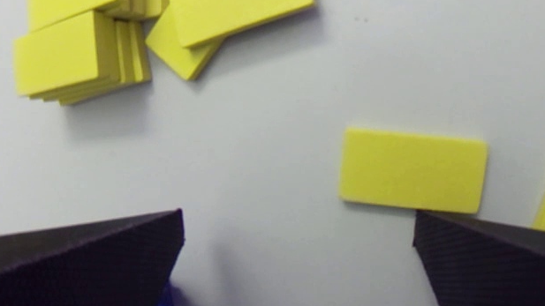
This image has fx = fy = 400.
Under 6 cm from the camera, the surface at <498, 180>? No
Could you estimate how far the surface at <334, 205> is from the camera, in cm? 12.2 cm
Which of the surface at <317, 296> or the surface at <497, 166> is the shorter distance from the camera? The surface at <497, 166>
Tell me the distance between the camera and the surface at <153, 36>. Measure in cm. 12.2 cm
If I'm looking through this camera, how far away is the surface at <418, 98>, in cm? 10.9 cm
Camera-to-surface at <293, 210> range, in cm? 12.5 cm
